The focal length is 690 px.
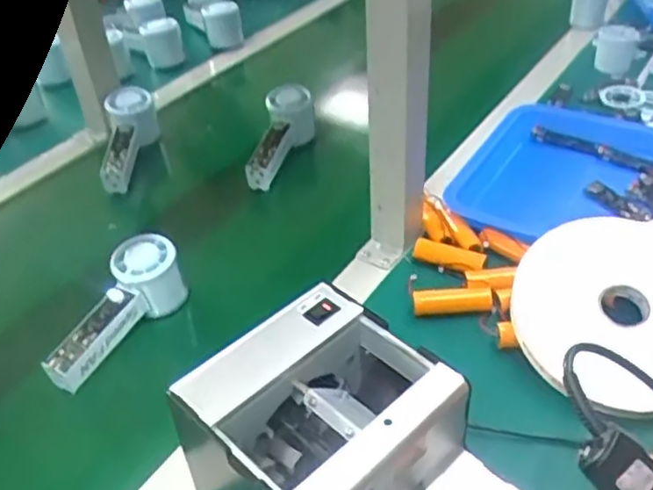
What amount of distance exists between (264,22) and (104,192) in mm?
702

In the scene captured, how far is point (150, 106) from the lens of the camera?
866mm

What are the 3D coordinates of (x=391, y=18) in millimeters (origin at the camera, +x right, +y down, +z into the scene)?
(52, -181, 552)

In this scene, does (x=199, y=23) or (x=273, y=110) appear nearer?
(x=273, y=110)

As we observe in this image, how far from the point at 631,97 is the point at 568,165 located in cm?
18.8

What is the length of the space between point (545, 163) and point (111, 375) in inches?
22.00

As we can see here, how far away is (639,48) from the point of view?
1009mm

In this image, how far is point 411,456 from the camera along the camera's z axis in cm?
37.7

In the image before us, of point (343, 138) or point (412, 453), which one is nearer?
point (412, 453)

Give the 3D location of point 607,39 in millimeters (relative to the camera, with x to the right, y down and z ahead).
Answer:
(409, -299, 983)

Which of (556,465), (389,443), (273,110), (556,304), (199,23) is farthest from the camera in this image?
(199,23)

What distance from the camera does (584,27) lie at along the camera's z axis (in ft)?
3.903

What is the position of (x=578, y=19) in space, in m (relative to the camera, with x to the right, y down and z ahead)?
(0.433, -0.387, 1.165)

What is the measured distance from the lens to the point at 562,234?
0.607m

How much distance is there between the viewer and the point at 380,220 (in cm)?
69.7

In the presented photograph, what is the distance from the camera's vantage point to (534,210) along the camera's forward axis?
85.9 cm

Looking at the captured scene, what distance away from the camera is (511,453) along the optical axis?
52.1 centimetres

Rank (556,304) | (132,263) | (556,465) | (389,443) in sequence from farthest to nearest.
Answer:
(132,263)
(556,304)
(556,465)
(389,443)

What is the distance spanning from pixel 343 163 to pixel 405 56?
795mm

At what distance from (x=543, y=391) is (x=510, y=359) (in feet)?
0.130

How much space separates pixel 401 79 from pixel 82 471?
0.484 metres

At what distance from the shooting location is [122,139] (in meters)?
0.850
